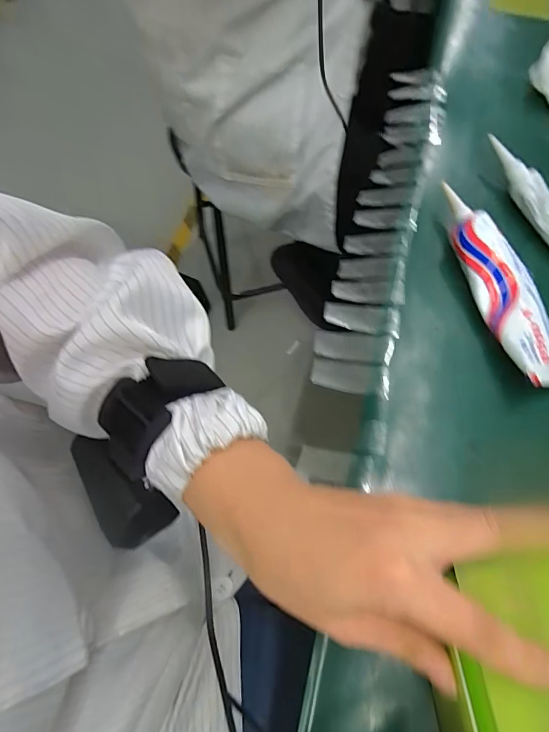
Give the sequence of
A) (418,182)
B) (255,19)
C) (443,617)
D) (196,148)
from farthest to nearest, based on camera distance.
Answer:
1. (196,148)
2. (255,19)
3. (418,182)
4. (443,617)

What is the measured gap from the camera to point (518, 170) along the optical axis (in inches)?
12.69

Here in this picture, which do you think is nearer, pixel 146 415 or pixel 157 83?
pixel 146 415

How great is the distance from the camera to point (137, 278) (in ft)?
0.723

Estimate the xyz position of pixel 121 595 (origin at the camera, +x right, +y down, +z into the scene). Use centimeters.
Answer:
(-10.1, 16.4, 29.3)

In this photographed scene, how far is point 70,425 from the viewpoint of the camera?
0.236 m

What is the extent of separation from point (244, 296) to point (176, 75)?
19.11 inches

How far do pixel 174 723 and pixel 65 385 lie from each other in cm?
26.6

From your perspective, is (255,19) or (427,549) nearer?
(427,549)

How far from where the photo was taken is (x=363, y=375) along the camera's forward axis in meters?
0.279

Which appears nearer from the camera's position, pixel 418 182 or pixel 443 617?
pixel 443 617

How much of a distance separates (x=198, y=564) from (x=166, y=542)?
0.038 meters

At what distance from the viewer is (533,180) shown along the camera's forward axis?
0.312 metres

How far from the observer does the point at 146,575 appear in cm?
30.5

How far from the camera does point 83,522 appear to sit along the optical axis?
0.295 metres

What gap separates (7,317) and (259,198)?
23.08 inches

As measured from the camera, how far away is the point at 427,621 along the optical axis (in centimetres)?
13.3

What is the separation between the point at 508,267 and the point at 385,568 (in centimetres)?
24.0

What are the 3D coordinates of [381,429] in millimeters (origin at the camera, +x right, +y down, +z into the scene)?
(73, 44, 257)

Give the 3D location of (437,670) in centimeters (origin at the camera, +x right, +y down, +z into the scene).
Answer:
(6.8, 12.7, 14.6)

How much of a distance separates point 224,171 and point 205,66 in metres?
0.132

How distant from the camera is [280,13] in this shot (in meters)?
0.593

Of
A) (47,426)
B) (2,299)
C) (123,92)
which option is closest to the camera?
(2,299)
